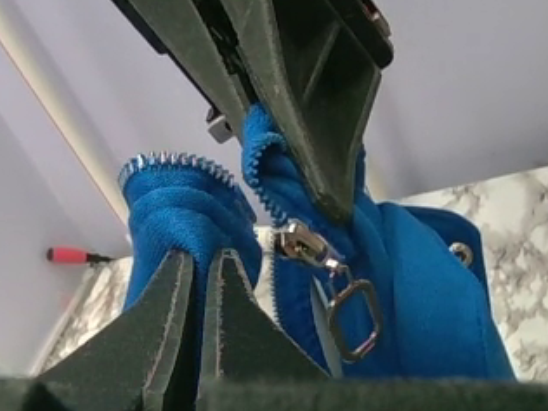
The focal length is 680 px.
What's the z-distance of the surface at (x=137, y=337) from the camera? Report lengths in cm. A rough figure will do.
9 centimeters
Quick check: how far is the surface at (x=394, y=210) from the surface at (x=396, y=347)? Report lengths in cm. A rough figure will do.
4 centimeters
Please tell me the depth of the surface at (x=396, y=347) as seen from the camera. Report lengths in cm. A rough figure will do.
20 centimeters
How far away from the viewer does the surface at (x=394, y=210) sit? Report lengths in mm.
215 millimeters
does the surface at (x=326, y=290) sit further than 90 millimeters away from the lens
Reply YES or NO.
YES
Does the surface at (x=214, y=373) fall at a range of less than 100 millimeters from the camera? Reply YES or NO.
YES
